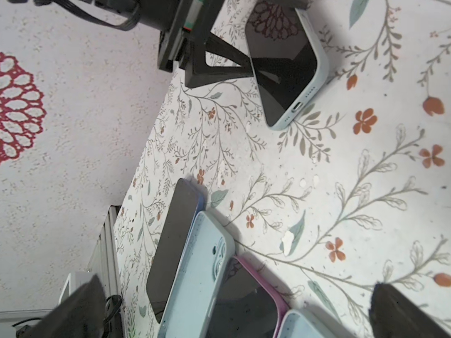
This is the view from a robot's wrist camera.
L/R of the phone @ (284,46) w.r.t. gripper:
right
vertical error from the gripper axis to the phone @ (284,46), wrist view:
up by 4.6 centimeters
the light blue case @ (209,249) offset from gripper (L/R):
left by 2.7 centimeters
the phone @ (284,46) distance from lens:
24.6 centimeters
